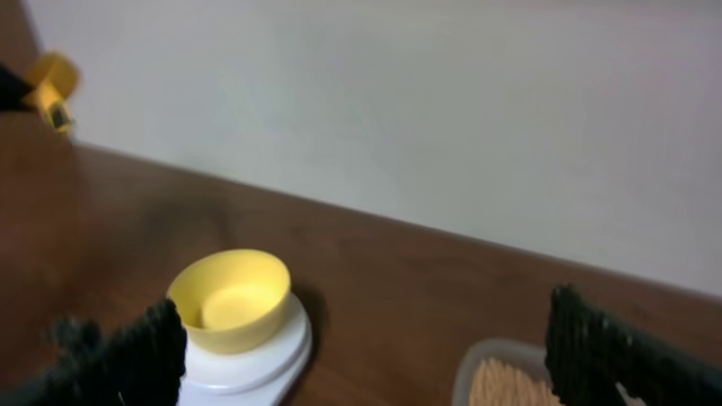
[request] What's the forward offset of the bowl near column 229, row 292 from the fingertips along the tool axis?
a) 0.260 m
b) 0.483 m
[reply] a) 0.260 m
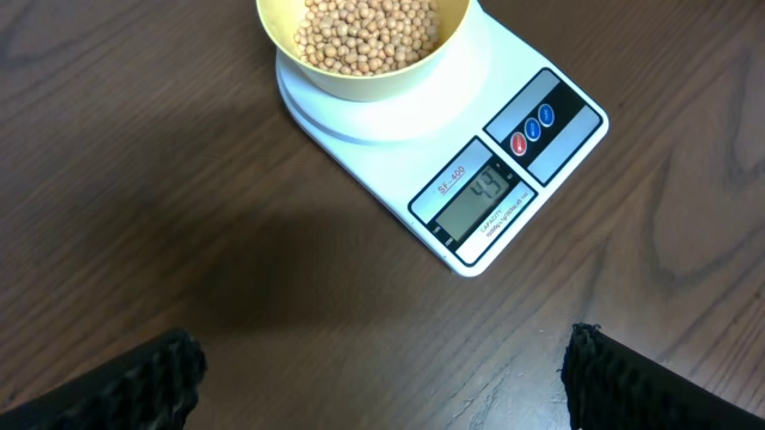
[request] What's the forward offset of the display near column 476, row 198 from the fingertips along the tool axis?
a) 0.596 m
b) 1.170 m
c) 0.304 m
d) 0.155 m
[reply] d) 0.155 m
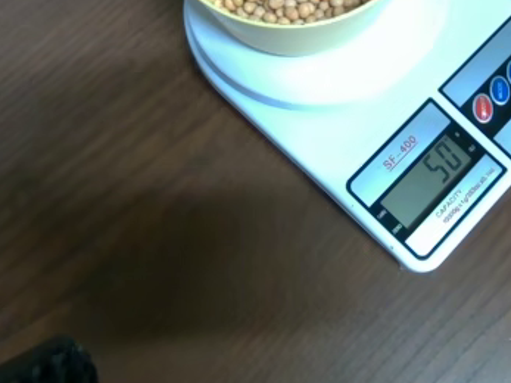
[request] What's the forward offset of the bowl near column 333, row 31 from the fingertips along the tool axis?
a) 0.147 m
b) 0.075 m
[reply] a) 0.147 m
